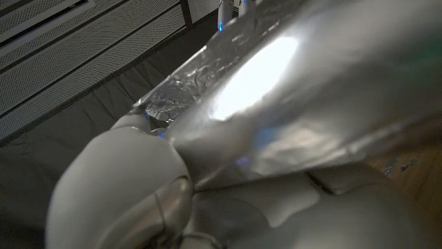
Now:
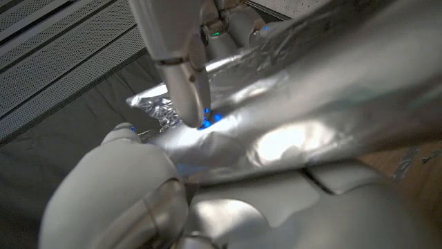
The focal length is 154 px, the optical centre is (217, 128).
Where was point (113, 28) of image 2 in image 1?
[111, 35]
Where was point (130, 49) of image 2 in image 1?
[127, 55]
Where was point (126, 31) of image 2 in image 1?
[124, 37]
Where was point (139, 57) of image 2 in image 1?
[138, 64]
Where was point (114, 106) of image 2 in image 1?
[112, 112]
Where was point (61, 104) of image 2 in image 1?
[58, 109]
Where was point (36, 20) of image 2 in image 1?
[34, 25]
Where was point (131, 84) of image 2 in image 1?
[129, 90]
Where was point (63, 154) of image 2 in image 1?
[58, 159]
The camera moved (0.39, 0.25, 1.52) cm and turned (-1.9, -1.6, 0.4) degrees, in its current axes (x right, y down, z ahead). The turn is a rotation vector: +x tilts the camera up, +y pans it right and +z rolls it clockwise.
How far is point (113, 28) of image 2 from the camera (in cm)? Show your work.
In image 1: (111, 35)
Lens distortion: small, but non-square pixels can throw off triangulation
Depth by eye ≈ 119.5 cm
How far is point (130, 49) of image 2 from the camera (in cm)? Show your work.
In image 1: (127, 55)
Lens distortion: small, but non-square pixels can throw off triangulation
Depth by eye ≈ 122.4 cm
